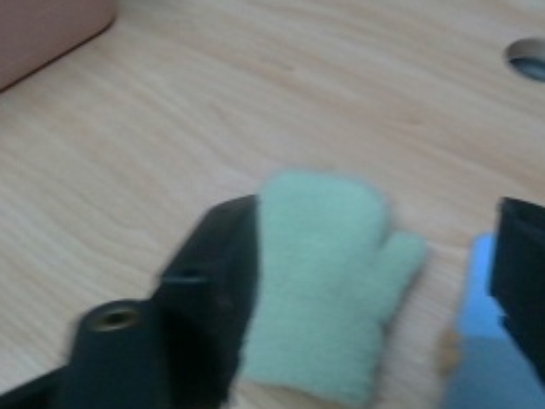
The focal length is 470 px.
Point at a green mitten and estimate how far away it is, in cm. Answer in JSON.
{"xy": [338, 262], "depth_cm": 21.7}
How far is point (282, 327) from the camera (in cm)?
20.2
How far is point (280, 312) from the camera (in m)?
0.206
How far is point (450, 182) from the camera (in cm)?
26.8
